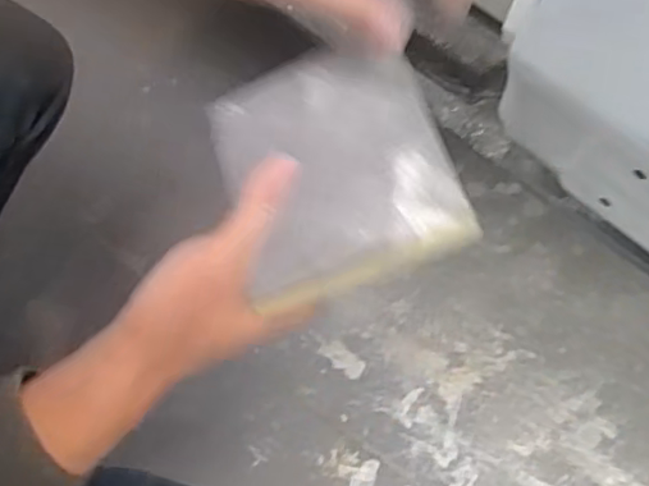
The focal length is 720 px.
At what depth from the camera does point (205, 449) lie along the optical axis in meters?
0.762

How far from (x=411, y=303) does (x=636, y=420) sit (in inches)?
10.59

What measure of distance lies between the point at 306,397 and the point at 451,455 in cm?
16.2

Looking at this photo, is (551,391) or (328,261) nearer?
(328,261)

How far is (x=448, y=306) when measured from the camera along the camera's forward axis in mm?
811

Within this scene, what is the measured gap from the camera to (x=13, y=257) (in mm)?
816

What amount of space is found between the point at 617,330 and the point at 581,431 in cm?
12.3

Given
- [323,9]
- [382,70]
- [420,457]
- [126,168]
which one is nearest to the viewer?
[323,9]

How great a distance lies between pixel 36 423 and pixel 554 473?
58.3 centimetres

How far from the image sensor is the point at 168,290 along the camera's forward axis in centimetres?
31.0

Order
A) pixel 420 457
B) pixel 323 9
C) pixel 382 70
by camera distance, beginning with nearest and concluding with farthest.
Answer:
pixel 323 9 < pixel 382 70 < pixel 420 457

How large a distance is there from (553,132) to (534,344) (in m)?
0.467

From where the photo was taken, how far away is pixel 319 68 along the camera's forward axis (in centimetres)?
34.5

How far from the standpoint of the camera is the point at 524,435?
769 millimetres

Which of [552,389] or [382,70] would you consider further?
[552,389]

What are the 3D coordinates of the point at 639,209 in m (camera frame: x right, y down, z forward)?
(0.185, -0.020, 0.412)

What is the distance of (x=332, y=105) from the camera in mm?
334

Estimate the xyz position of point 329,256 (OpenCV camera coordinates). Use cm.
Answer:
(0.2, 0.5, 30.1)

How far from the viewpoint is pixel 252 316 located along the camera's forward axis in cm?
30.8

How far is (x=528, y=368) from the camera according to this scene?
2.588 ft

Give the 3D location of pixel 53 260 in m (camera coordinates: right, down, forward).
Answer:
(-0.301, 0.017, 0.824)

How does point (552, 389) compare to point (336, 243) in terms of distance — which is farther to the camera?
point (552, 389)

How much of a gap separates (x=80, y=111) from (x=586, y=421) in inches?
26.64
